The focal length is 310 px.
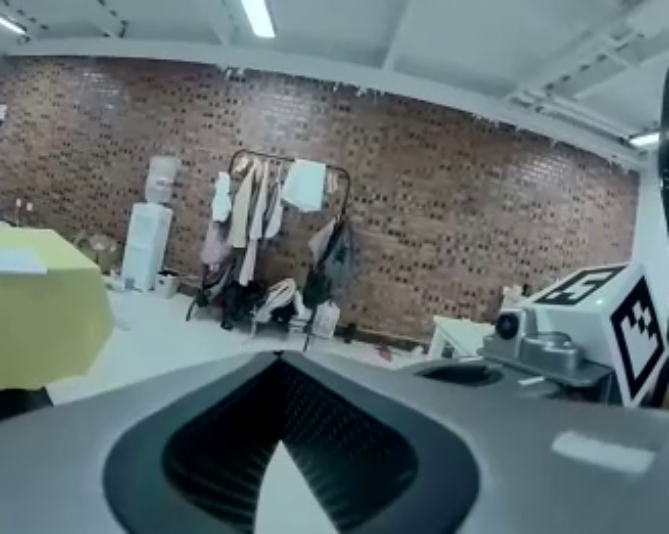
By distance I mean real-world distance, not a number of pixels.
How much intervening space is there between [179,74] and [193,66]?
185 millimetres

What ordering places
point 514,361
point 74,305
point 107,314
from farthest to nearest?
point 107,314 → point 74,305 → point 514,361

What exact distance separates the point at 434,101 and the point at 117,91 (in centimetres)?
350.2

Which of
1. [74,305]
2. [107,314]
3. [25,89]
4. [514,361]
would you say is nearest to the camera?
[514,361]

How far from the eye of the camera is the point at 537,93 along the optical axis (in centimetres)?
239.5

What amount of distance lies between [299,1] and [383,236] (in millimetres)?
2292

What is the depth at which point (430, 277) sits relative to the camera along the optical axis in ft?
10.190

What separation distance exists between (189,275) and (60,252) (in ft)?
6.745

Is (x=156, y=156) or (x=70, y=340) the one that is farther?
(x=156, y=156)

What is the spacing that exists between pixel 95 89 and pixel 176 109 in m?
1.218

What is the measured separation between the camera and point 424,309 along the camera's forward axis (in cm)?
315.7

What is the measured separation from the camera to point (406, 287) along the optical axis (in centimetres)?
310.5

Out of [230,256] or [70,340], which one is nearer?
[70,340]

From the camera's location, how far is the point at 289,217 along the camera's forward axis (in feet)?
9.598

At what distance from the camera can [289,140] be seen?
9.190 ft

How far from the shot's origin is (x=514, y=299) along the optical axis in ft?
10.138

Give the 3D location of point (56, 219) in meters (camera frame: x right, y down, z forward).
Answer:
(-3.267, -0.428, 2.729)

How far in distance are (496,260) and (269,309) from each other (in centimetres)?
229.4

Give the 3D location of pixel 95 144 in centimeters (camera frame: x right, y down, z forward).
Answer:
(-268.2, -131.8, 263.3)

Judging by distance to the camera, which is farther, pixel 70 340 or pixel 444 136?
pixel 444 136

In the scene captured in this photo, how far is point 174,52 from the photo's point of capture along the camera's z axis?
253.6cm

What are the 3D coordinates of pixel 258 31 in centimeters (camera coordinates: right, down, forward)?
(-54.4, -187.9, 197.3)

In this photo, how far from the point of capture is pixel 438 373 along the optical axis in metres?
0.203
